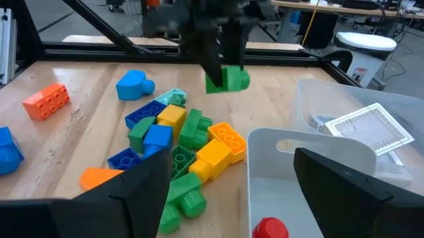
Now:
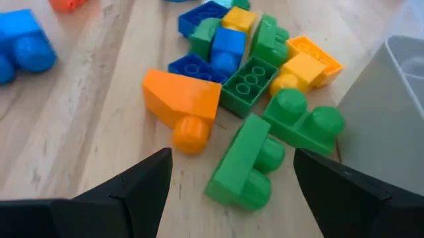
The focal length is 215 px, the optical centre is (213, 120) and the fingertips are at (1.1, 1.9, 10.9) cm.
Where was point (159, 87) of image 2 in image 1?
[91, 182]
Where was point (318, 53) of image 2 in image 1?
[233, 135]
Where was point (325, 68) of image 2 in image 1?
[232, 150]
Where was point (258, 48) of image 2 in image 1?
[181, 138]
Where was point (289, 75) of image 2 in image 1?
[201, 159]
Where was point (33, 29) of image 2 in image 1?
[5, 143]
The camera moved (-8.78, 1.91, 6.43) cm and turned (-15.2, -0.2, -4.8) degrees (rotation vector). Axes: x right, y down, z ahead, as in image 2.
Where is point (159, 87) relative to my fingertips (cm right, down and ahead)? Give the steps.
Match in image 1: (91, 182)
Lens distortion: small
Without the rotation = (91, 182) rotated by (15.2, 0.2, 4.8) degrees = (94, 113)
Disparity in x = 94 - 159 = -65 px
Pixels from centre = 94 - 213 = -119 px
Depth = (focal length * move right - pixels from centre * move ahead) / disparity = (215 * (-8.78) - (-119) * 6.43) / (-65) = (-1887.7 - (-765.17)) / (-65) = -1122.53 / (-65) = 17.3 cm
Right of the camera = (x - centre x) * depth / focal length = (159 - 213) * 17.3 / 215 = -4.3 cm
Down from the camera = (y - centre y) * depth / focal length = (87 - 120) * 17.3 / 215 = -2.7 cm
Offset = (right, down, depth) - fingertips = (-4.3, -2.7, 17.3) - (1.1, 1.9, 10.9) = (-5.4, -4.6, 6.4) cm
Would the fingertips close on that exact spot? no
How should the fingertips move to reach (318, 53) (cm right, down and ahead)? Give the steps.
Match in image 1: (233, 135)
Lens distortion: small
Without the rotation = (233, 135) rotated by (15.2, 0.2, 4.8) degrees = (235, 79)
Disparity in x = 235 - 318 = -83 px
Pixels from centre = 235 - 213 = 22 px
Depth = (focal length * move right - pixels from centre * move ahead) / disparity = (215 * (-8.78) - 22 * 6.43) / (-83) = (-1887.7 - 141.46) / (-83) = -2029.16 / (-83) = 24.4 cm
Right of the camera = (x - centre x) * depth / focal length = (318 - 213) * 24.4 / 215 = 11.9 cm
Down from the camera = (y - centre y) * depth / focal length = (53 - 120) * 24.4 / 215 = -7.6 cm
Offset = (right, down, depth) - fingertips = (11.9, -7.6, 24.4) - (1.1, 1.9, 10.9) = (10.8, -9.5, 13.5) cm
Would the fingertips close on that exact spot? no
